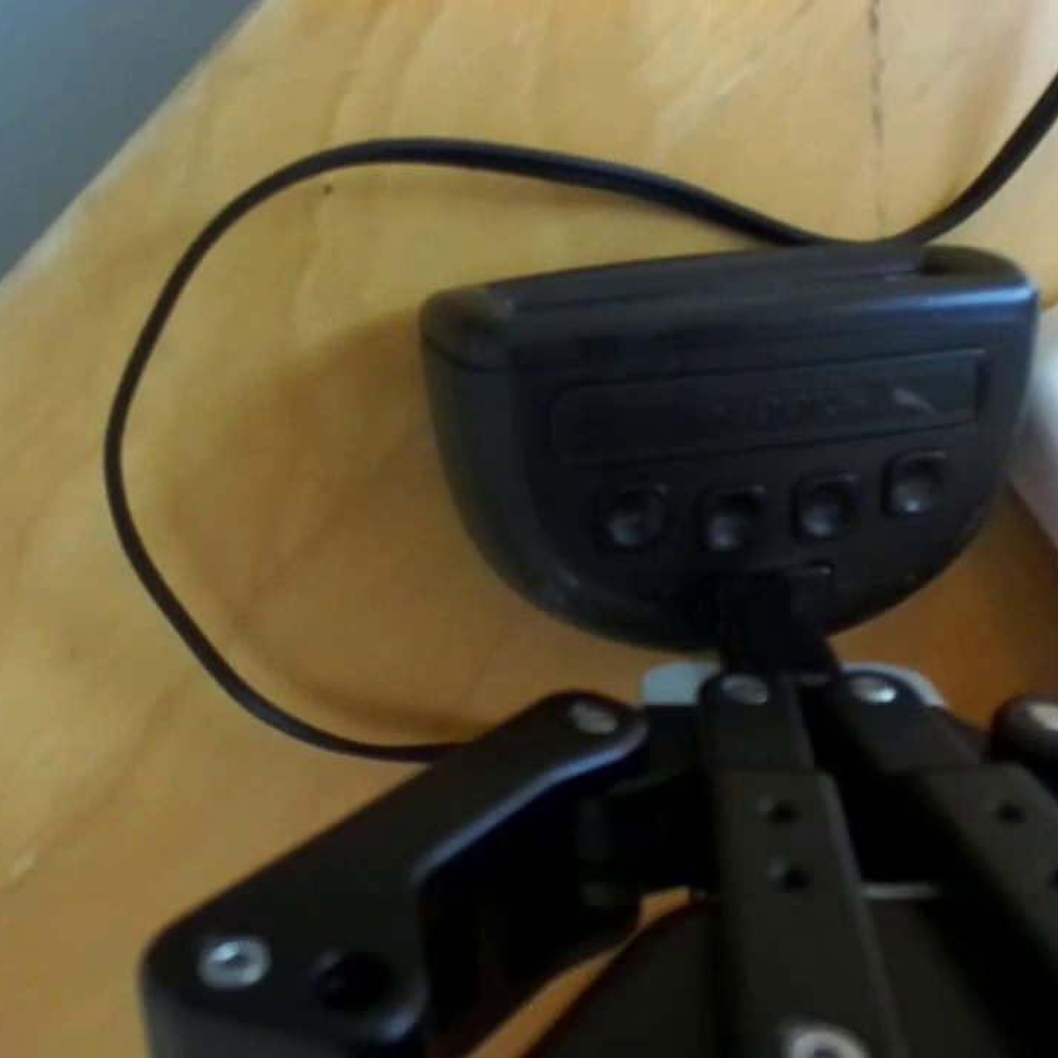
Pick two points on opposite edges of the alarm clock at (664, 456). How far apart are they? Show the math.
Actual size: about 8.5 cm
Edges: (448, 483), (1020, 413)
Apparent size = sqrt((1020 - 448)^2 + (483 - 413)^2) = 576 px
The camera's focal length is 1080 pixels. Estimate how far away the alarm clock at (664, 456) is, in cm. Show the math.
Distance = focal length * actual size / apparent size = 1080 * 8.5 / 576 = 15.9 cm
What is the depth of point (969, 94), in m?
0.20
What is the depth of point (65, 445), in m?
0.19
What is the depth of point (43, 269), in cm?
18.1
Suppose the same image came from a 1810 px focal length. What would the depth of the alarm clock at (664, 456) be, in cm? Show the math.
Distance = focal length * actual size / apparent size = 1810 * 8.5 / 576 = 26.7 cm
